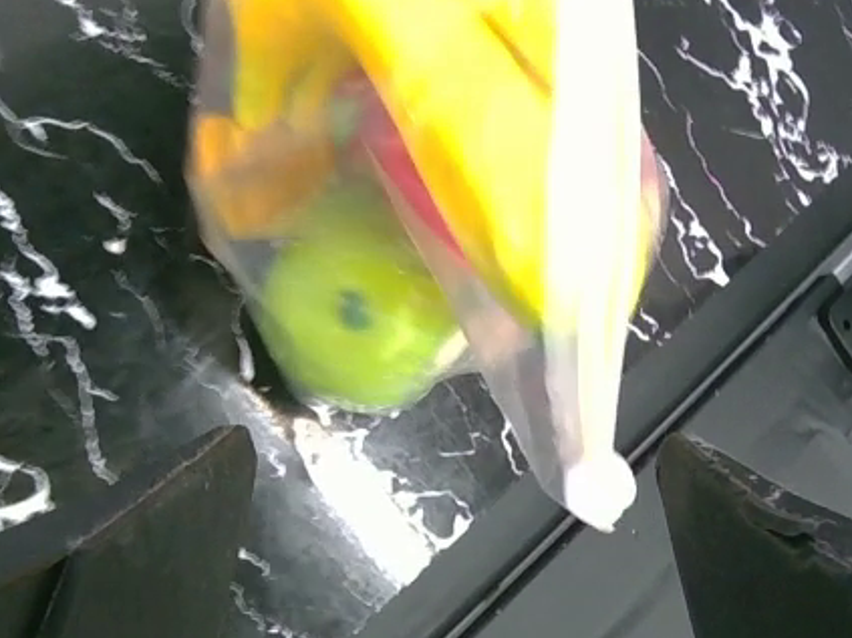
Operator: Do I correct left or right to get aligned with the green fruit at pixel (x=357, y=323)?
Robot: left
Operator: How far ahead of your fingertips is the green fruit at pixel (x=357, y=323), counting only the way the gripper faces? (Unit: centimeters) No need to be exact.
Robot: 9
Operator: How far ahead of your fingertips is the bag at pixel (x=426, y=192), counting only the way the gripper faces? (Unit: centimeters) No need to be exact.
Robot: 7
